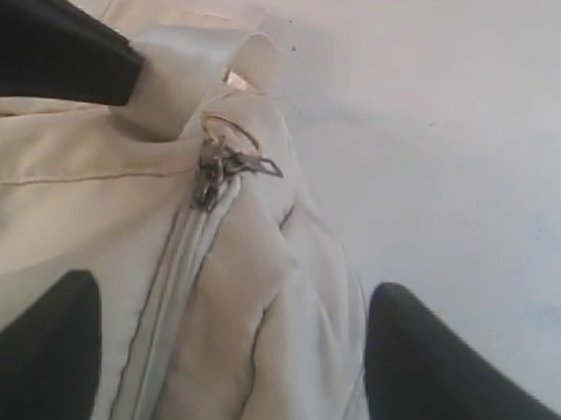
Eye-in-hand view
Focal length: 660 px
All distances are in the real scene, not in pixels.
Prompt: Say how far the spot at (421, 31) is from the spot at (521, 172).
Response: 115 mm.

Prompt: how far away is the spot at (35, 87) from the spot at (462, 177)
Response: 278 mm.

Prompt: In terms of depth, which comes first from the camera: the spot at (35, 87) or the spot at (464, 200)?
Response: The spot at (35, 87).

